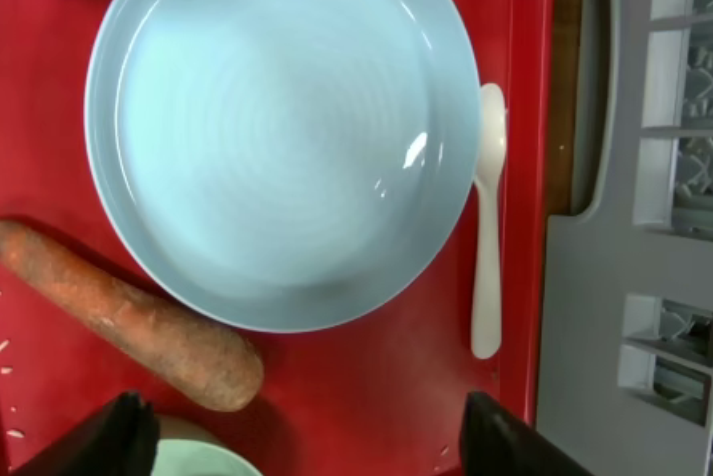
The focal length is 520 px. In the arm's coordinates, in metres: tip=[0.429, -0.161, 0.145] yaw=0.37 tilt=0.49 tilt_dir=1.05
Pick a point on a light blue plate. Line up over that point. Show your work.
Light blue plate: pixel (281, 111)
Spot straight below the gripper: (179, 265)
Gap right in the image: about 0.049 m
Gap up in the image: about 0.067 m
Image right, in the arm's axes = (cos(yaw), sin(yaw)) = (cos(0.37), sin(0.37)) = (0.932, 0.362)
Image up, in the arm's axes = (-sin(yaw), cos(yaw)) = (-0.362, 0.932)
Move = gap right * image right + gap up * image up = 0.049 * (0.932, 0.362) + 0.067 * (-0.362, 0.932) = (0.021, 0.080) m
Goal = tip + move = (0.429, -0.161) + (0.021, 0.080) = (0.450, -0.081) m
Distance to move = sqrt(0.021^2 + 0.080^2) = 0.083 m
Already lined up (within 0.02 m)? 0.083 >= 0.02, so no
